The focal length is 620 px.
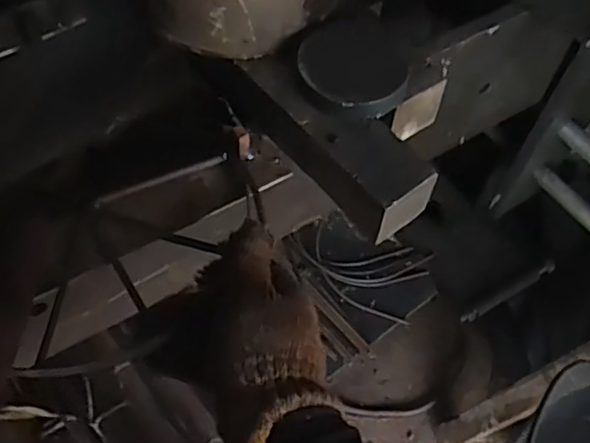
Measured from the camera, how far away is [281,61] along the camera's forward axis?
46.4 cm

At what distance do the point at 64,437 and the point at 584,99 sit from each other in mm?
830

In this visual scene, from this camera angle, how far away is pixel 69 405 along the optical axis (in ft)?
3.020

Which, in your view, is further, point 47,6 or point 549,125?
point 549,125

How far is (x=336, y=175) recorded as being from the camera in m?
0.433

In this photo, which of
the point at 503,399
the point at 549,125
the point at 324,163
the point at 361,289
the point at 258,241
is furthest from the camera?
the point at 503,399

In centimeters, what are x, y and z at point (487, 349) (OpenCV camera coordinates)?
(41.7, 27.6, 134.4)

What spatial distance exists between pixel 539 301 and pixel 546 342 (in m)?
0.086

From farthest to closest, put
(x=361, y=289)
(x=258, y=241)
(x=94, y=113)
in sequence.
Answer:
(x=361, y=289) → (x=94, y=113) → (x=258, y=241)

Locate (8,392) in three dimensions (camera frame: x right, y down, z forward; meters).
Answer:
(-0.398, 0.237, 0.862)

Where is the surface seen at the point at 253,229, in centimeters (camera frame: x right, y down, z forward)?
(-2.7, 0.5, 39.5)

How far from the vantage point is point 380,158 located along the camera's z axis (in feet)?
1.426

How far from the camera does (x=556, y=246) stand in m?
1.246

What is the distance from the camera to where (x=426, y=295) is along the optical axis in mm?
1054

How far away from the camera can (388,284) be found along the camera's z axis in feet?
3.420

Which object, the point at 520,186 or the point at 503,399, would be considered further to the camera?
the point at 503,399

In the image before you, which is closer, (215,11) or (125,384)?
(215,11)

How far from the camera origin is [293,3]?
17.14 inches

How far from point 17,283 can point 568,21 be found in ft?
1.779

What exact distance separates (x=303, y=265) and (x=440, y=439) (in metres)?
0.543

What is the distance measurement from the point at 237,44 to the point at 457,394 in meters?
1.087

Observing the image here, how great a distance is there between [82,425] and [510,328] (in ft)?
2.894

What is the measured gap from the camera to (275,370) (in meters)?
0.336
